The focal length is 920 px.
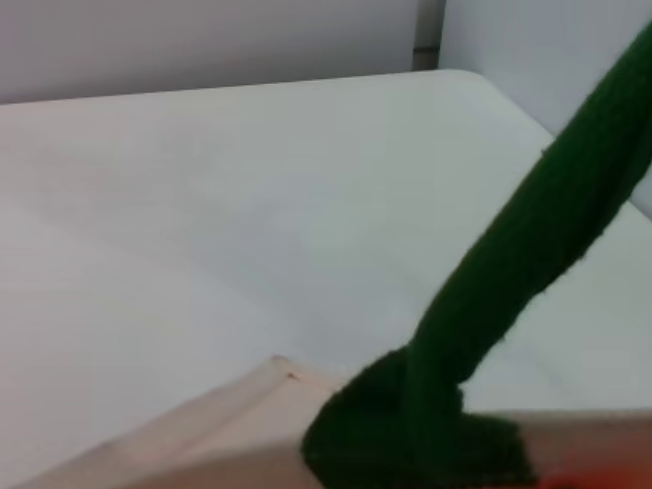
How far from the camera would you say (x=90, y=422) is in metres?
0.42

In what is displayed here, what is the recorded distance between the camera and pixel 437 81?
0.76 meters

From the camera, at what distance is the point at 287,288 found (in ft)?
1.68

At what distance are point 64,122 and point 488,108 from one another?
12.41 inches

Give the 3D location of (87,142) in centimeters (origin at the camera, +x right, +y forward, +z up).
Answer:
(-16.1, 64.2, 7.0)

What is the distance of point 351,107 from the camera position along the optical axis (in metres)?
0.71

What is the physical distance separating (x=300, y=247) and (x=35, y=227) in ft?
0.50

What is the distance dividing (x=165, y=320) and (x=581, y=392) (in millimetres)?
213

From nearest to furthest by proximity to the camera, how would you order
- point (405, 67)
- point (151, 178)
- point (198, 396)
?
point (198, 396) → point (151, 178) → point (405, 67)

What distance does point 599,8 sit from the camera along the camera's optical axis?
2.023ft

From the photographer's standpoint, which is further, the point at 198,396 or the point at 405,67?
the point at 405,67

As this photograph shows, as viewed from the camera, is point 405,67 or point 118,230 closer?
point 118,230

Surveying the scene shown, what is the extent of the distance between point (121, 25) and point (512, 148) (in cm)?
31.4

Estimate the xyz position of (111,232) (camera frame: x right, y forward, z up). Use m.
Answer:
(-0.124, 0.551, 0.007)

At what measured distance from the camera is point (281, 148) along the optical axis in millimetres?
647

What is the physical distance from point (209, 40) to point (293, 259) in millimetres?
295

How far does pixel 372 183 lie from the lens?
612mm

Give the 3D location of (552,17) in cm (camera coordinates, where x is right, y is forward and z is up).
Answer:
(16.8, 67.4, 16.9)

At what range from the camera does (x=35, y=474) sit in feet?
1.30

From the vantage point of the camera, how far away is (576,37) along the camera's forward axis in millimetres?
647

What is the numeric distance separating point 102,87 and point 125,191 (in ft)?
0.60

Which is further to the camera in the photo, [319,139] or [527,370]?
[319,139]

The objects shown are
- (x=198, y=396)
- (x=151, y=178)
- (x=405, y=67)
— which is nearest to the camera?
(x=198, y=396)
